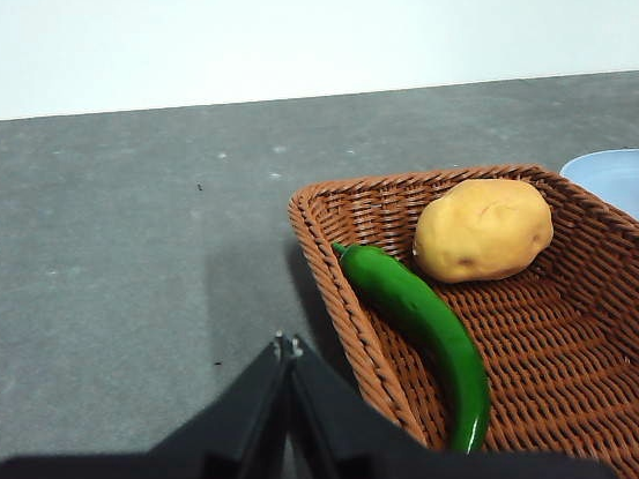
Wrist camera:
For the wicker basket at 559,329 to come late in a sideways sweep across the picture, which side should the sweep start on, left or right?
Left.
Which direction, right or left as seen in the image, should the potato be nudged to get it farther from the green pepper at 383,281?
Right.
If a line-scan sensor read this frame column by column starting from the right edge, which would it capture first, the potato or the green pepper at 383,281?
The potato.
